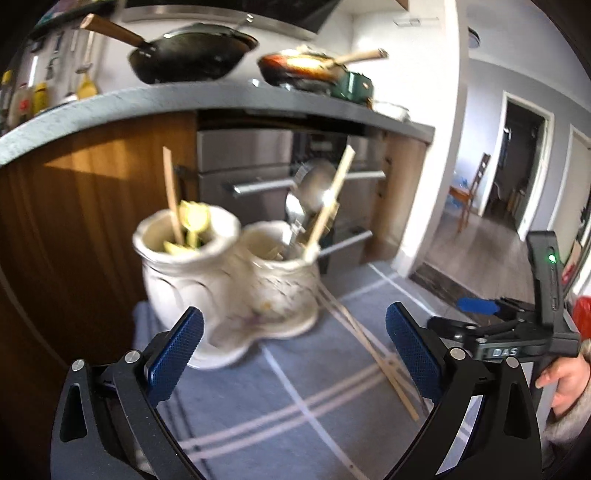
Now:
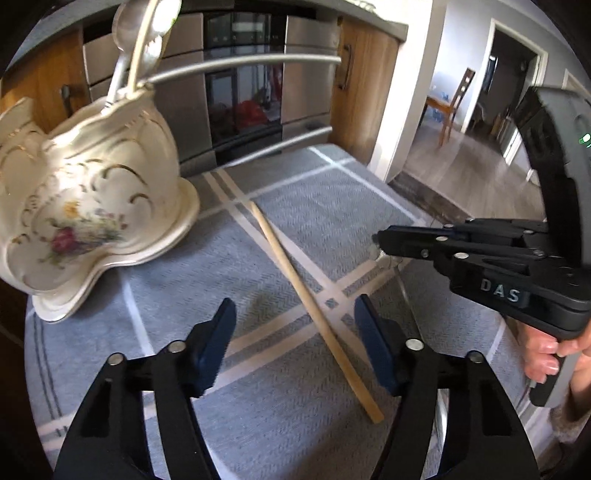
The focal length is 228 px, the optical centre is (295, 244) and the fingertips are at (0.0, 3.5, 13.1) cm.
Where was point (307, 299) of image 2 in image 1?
[379, 360]
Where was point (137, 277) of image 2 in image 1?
[274, 346]
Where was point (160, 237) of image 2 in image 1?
[299, 324]
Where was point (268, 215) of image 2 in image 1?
[353, 314]
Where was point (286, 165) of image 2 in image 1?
[356, 279]
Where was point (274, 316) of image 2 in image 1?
[361, 369]
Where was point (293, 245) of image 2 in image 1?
[369, 332]
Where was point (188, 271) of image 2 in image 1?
[309, 344]
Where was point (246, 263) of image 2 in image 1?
[345, 342]
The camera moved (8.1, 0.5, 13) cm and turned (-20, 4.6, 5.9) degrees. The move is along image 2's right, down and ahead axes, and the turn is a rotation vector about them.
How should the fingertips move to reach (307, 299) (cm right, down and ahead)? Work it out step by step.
Match in image 1: (379, 360)
Lens distortion: too large to triangulate
Depth by eye ~ 14.4 cm
Right of the camera = (x - centre x) * depth / focal length = (307 - 295) * 14.4 / 228 = 0.8 cm
Down from the camera = (y - centre y) * depth / focal length = (299 - 244) * 14.4 / 228 = 3.5 cm
Offset = (right, down, depth) - fingertips = (0.8, 3.5, 14.4) - (0.0, 3.5, 13.1) = (0.8, 0.0, 1.3) cm
Between the fingers? maybe
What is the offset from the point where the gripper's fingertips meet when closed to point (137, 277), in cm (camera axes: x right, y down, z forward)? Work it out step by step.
Match in image 1: (274, 346)
Lens distortion: too large to triangulate
Depth by eye ~ 14.1 cm
Right of the camera ~ -12.0 cm
Down from the camera ~ 2.6 cm
Offset = (right, down, depth) - fingertips = (-12.0, 2.6, 14.1) - (0.0, 3.5, 13.1) = (-12.0, -0.9, 1.0) cm
Between the fingers? no
